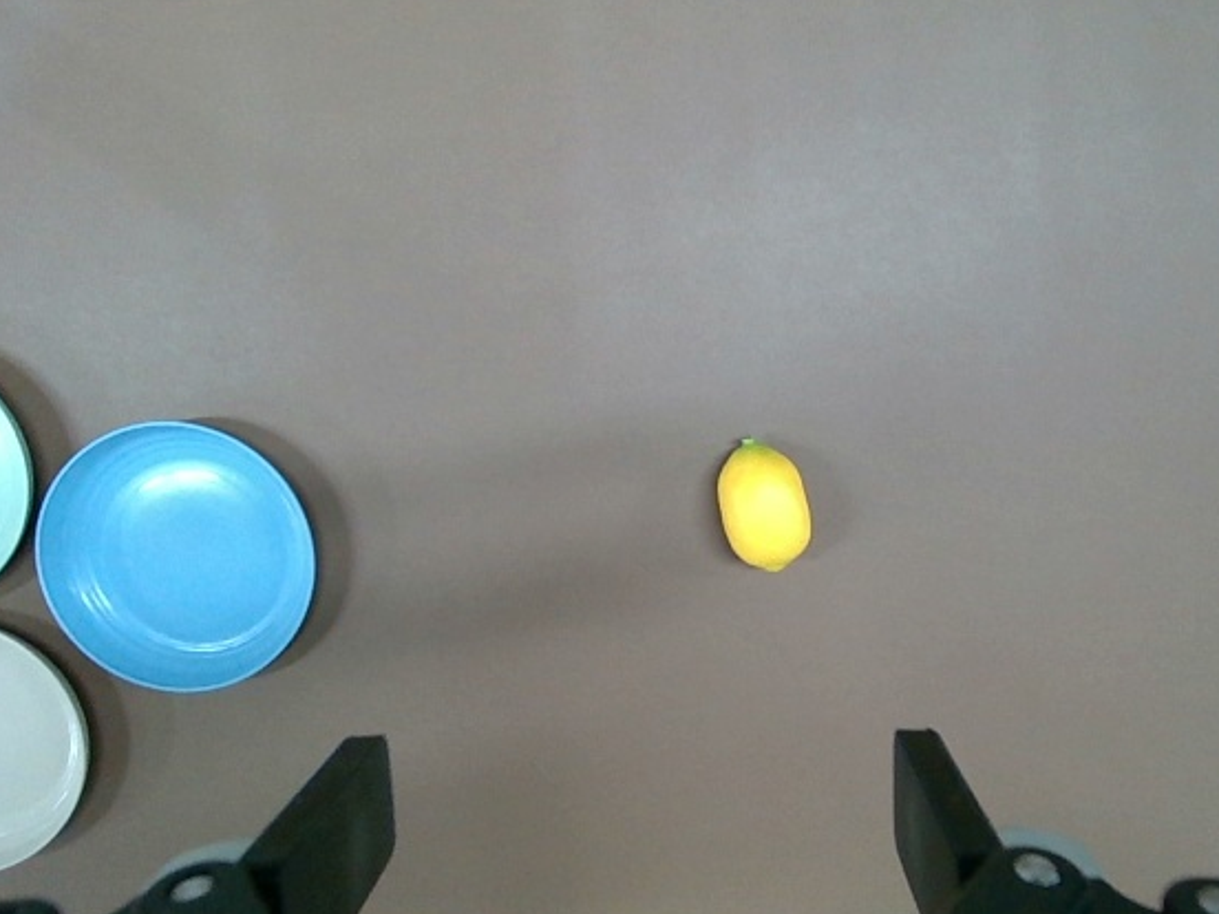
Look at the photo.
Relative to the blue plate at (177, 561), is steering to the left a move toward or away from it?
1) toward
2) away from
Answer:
1)
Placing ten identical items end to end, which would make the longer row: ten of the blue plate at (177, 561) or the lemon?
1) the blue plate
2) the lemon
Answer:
1)
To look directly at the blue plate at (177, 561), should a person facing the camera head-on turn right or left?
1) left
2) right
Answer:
2)
